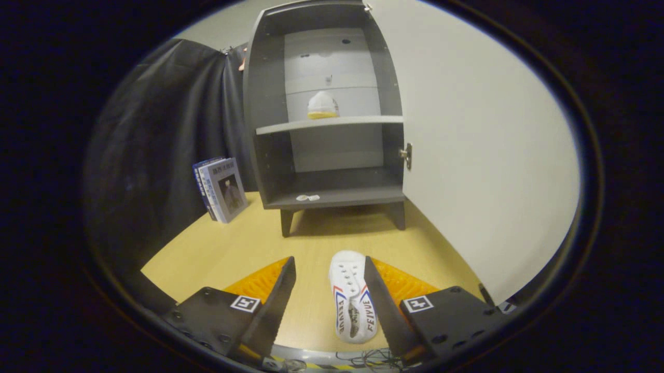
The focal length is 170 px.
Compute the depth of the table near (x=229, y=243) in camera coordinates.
0.431 m
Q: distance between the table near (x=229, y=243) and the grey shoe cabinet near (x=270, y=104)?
0.495 m
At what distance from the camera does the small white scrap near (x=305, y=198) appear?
0.406 m
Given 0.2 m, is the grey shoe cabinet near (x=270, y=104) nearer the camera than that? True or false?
false
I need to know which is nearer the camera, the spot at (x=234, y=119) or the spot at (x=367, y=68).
the spot at (x=367, y=68)
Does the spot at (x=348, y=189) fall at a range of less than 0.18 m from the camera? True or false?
false
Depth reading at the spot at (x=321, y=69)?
0.477 m
